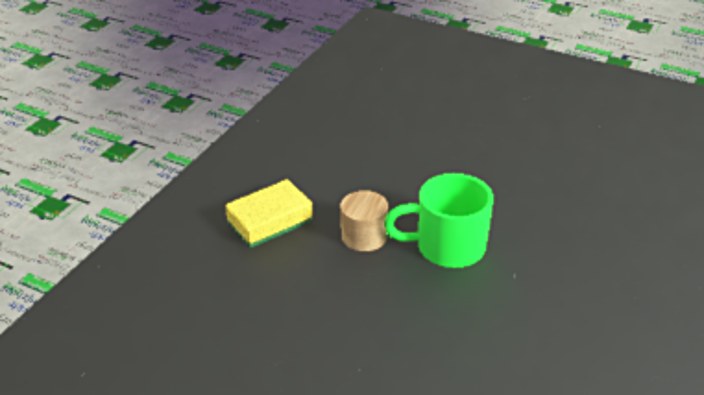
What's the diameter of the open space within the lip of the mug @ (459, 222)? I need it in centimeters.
about 7.5 cm
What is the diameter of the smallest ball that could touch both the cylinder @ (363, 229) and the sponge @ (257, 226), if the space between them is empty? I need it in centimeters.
about 4.3 cm
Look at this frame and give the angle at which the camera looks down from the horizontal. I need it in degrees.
about 38°
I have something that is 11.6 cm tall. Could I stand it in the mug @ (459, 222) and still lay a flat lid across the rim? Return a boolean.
false
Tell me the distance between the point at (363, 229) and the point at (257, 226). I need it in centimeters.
about 12.7 cm
